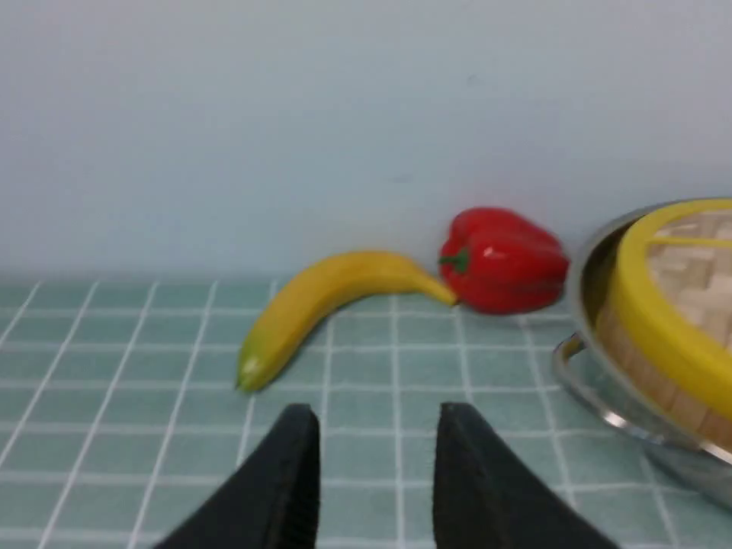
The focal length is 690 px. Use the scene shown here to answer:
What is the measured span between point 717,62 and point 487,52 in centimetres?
13.8

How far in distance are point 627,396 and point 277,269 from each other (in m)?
0.27

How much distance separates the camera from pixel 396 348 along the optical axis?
1.439ft

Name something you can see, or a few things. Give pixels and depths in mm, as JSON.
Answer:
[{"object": "banana", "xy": [325, 300], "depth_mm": 448}, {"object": "cloth", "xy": [65, 357], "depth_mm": 435}]

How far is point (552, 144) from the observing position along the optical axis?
44.0 centimetres

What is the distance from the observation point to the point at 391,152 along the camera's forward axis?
443 mm

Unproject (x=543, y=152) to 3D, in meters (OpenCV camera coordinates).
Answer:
(0.114, -0.078, 0.444)

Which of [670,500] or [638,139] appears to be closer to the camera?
[670,500]

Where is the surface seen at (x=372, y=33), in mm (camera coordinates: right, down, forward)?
(4, -137, 393)

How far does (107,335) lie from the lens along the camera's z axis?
45.2cm

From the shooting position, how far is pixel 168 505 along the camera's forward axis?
1.126 feet

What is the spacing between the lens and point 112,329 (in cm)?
45.8

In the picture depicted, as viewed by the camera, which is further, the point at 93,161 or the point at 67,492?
the point at 93,161

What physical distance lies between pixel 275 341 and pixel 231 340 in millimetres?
48

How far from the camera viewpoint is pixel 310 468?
0.325 ft

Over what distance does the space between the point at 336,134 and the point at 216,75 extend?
7.9 cm

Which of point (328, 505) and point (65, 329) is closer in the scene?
point (328, 505)

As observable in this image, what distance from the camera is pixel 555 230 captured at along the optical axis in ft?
1.58
